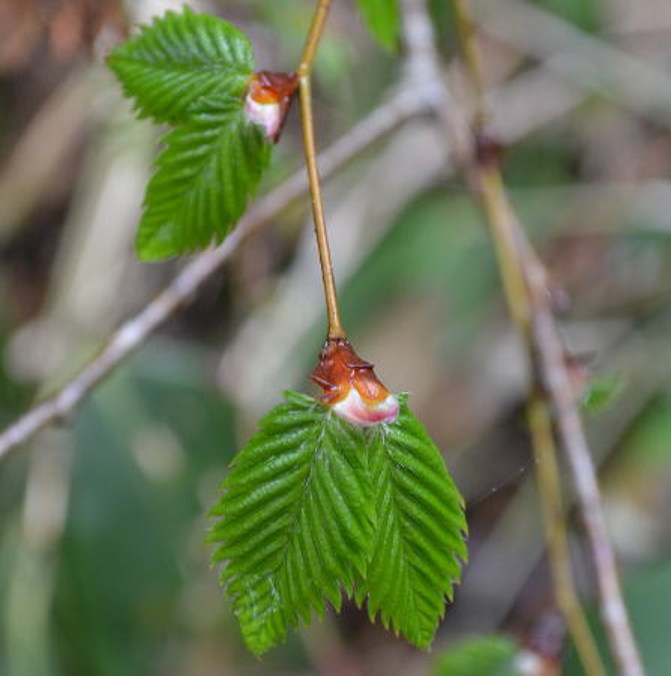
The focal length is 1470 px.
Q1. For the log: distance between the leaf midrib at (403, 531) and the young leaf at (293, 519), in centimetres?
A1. 1.1 cm

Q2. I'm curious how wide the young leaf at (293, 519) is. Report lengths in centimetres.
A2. 1.5 cm

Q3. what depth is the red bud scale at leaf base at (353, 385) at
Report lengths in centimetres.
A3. 14.1 cm

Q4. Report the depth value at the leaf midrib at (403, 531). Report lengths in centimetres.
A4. 14.5 cm

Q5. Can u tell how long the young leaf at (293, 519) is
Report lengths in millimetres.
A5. 25 mm

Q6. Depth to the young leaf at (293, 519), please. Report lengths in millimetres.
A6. 142 mm

